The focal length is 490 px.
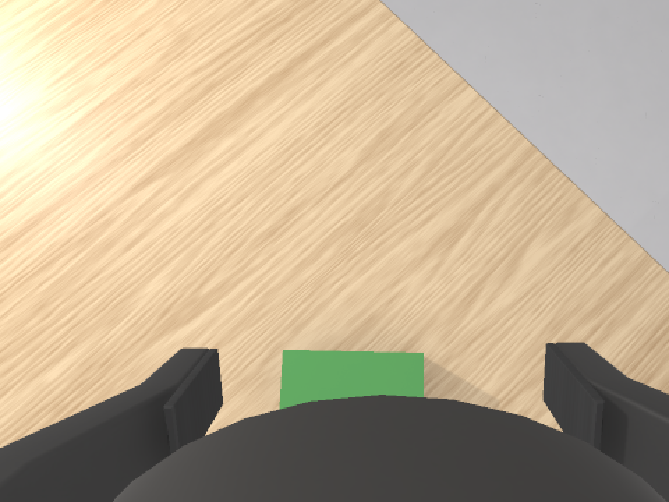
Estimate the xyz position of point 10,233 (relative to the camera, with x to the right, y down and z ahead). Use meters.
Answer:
(-0.194, -0.010, 0.310)

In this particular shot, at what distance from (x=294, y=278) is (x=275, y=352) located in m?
0.04

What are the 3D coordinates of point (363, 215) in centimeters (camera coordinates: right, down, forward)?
(1.8, -2.2, 30.1)

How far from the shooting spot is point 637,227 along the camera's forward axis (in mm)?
1163

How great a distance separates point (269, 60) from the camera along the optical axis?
0.33 metres

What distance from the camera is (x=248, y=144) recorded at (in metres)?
0.32

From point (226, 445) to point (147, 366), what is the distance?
0.26 m

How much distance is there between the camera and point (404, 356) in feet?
0.85

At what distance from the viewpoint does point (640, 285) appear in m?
0.28

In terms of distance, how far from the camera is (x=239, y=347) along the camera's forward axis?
0.29 metres

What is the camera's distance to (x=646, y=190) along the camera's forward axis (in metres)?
1.18

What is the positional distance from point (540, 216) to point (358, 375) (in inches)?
5.79

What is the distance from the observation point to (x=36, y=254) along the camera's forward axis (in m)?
0.31

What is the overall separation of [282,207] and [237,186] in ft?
0.10
